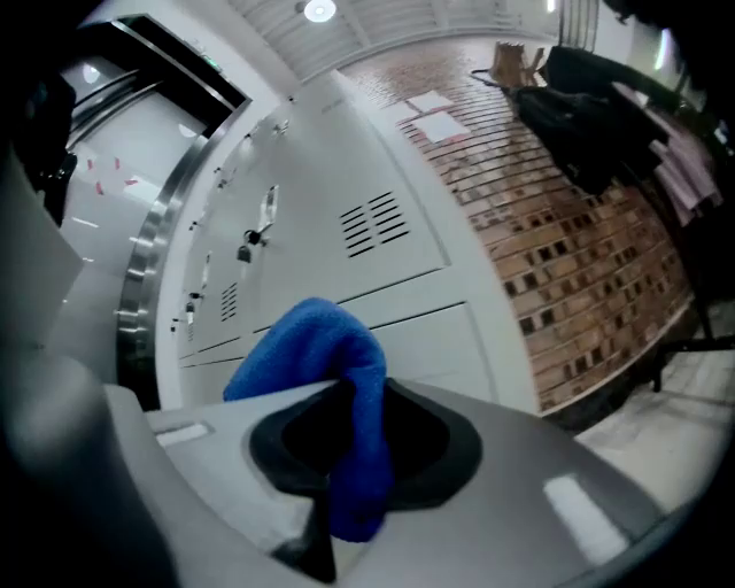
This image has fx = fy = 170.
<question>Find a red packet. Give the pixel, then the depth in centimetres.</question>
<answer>not in view</answer>
<question>I need to know which of pixel (416, 160) and pixel (291, 230) is farther from the camera.</question>
<answer>pixel (291, 230)</answer>
<question>Could you work out the distance between pixel (485, 298) and pixel (512, 386)? In centimetres, please.</question>
<answer>6.9</answer>
<question>pale door visible? Write 1 for yes and 0 for no.</question>
<answer>1</answer>
<question>Give a pixel on any cloth, and its distance along the optical axis in centimetres.</question>
<answer>(365, 402), 9.5 cm</answer>
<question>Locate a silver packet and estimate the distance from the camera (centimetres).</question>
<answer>not in the image</answer>
